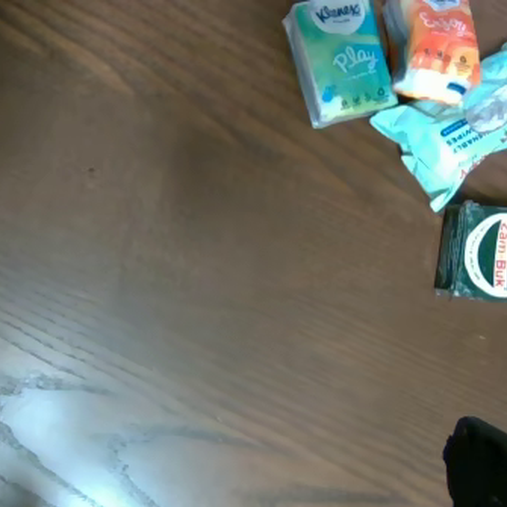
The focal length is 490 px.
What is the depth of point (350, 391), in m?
0.338
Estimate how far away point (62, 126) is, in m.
0.309
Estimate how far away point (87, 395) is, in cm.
31.6
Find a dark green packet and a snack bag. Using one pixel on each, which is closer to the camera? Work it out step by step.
Dark green packet: at (492, 239), depth ≈ 32.2 cm
Snack bag: at (432, 32), depth ≈ 28.8 cm
Comparison: 28.8 < 32.2
Closer: snack bag
